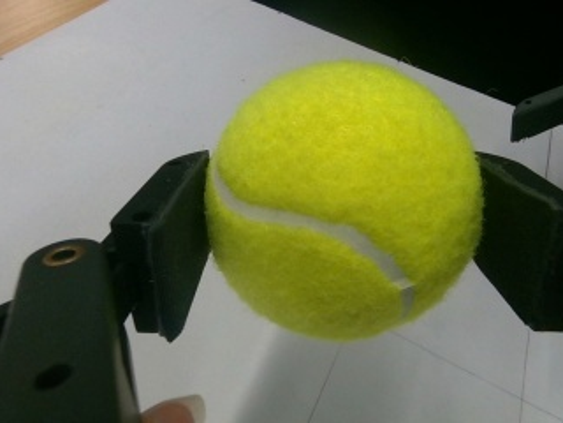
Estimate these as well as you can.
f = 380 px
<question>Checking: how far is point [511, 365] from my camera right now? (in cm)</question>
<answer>Point [511, 365] has a depth from the camera of 19.2 centimetres.</answer>
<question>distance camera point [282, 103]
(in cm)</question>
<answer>Point [282, 103] is at a depth of 8.0 centimetres.</answer>
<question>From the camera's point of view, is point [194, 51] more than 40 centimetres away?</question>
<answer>no</answer>
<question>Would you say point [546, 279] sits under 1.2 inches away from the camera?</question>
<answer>no</answer>
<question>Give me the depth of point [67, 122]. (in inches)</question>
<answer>Point [67, 122] appears at a camera distance of 10.2 inches.</answer>
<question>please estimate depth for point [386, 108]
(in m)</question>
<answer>From the viewpoint of this photo, point [386, 108] is 0.076 metres away.</answer>
